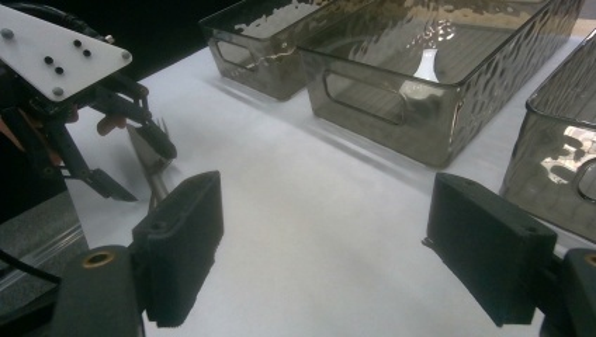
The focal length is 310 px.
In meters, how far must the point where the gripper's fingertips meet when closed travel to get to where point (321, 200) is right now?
0.134

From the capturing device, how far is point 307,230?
0.745 feet

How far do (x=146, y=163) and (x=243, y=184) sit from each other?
0.384 ft

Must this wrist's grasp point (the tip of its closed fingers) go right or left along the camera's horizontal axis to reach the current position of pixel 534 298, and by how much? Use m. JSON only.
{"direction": "right", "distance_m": 0.043}

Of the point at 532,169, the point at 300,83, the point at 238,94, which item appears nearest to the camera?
the point at 532,169

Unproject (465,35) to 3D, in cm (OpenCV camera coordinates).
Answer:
(21.0, -16.6, 37.8)

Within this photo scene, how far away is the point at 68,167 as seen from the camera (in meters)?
0.239

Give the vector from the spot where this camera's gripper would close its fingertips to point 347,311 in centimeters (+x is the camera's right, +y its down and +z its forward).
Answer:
(2.1, 7.8, 6.9)

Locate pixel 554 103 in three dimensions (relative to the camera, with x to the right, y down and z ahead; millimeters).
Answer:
(173, -44, 204)

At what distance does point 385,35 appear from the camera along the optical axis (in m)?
0.359

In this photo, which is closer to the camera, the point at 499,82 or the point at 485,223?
the point at 485,223

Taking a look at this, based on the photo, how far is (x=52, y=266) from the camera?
1.150 metres

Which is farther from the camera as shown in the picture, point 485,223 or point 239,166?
point 239,166

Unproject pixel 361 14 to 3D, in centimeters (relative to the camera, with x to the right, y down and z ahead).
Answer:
(6.8, -16.2, 32.0)

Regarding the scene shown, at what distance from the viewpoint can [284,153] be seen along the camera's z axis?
0.295m

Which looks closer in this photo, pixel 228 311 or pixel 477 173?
pixel 228 311

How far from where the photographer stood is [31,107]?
21.8 cm

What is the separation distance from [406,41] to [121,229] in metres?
0.387

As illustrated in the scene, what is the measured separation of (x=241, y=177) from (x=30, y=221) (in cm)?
156.6

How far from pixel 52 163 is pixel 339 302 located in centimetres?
23.3

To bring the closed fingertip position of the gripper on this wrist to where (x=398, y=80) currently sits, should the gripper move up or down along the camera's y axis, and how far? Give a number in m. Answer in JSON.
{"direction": "up", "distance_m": 0.068}

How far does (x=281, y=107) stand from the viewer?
0.355m

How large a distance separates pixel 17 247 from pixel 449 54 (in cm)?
166.2

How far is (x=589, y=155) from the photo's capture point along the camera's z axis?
0.493 feet

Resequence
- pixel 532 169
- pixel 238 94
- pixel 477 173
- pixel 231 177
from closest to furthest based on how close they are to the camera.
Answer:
pixel 532 169, pixel 477 173, pixel 231 177, pixel 238 94

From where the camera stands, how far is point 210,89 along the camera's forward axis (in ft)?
1.393

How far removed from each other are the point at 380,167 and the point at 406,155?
2.4 cm
